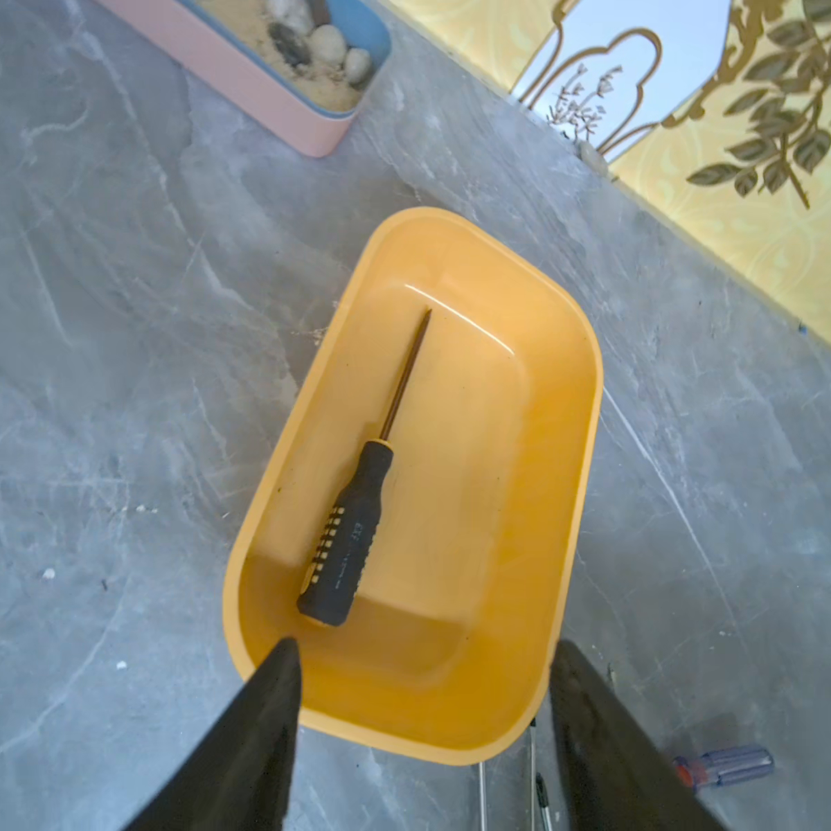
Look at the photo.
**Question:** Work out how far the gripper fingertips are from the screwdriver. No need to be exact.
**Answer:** 15 centimeters

